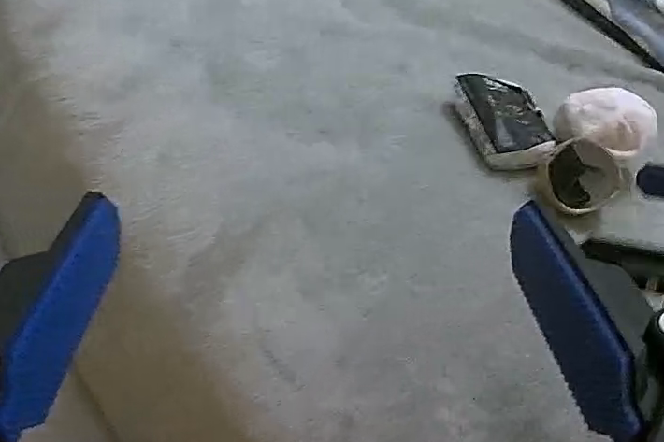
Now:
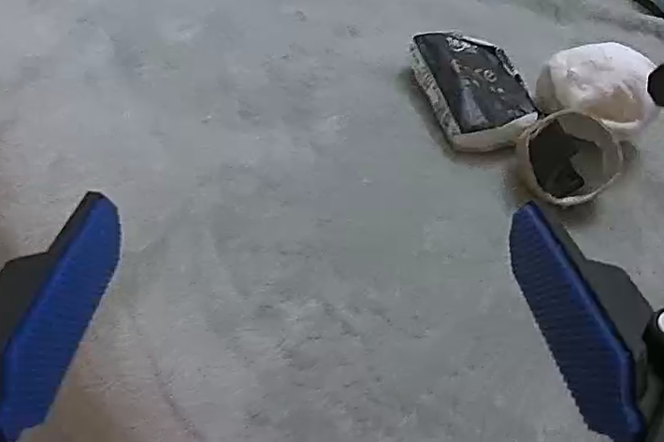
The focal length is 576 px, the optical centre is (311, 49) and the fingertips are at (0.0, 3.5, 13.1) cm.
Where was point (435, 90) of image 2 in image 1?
[474, 119]
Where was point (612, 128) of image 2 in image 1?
[615, 155]
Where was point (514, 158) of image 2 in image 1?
[536, 176]
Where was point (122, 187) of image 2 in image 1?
[218, 184]
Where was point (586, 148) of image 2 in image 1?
[592, 170]
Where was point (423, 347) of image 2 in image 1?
[458, 328]
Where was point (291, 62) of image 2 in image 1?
[356, 91]
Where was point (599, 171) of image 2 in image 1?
[602, 189]
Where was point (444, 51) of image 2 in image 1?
[482, 89]
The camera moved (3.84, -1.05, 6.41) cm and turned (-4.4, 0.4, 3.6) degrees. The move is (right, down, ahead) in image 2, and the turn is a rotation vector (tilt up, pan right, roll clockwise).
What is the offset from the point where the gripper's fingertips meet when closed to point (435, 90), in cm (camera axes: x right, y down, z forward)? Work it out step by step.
Same point in image 1: (474, 119)
Lens distortion: too large to triangulate
Depth by eye ≈ 29.1 cm
Right of the camera = (x - centre x) · depth / focal length = (435 - 311) · 29.1 / 576 = 6.3 cm
Down from the camera = (y - centre y) · depth / focal length = (90 - 49) · 29.1 / 576 = 2.1 cm
From the fingertips = (right, down, depth) - fingertips = (6.3, 2.1, 29.1) - (0.0, 3.5, 13.1) = (6.3, -1.4, 16.0) cm
Between the fingers? no
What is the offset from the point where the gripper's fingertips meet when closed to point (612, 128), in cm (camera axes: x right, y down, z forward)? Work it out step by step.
Same point in image 1: (615, 155)
Lens distortion: too large to triangulate
Depth by eye ≈ 26.3 cm
Right of the camera ≈ 15.3 cm
Down from the camera ≈ 4.0 cm
From the fingertips = (right, down, depth) - fingertips = (15.3, 4.0, 26.3) - (0.0, 3.5, 13.1) = (15.3, 0.5, 13.2) cm
Between the fingers? no
